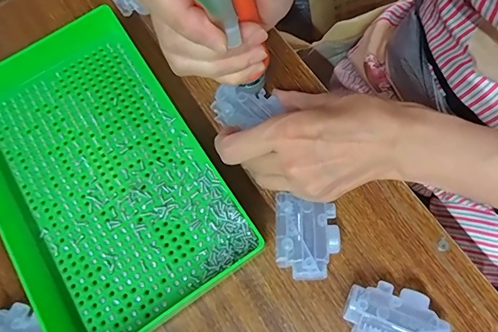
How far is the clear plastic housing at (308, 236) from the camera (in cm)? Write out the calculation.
Endpoints: (299, 197), (299, 280)
Physical size ~ 6.1 cm
Size in the image = 280 - 197 = 83 px
Focal length ~ 390 px
Depth = focal length * physical size / size in the image = 390 * 6.1 / 83 = 28.7 cm
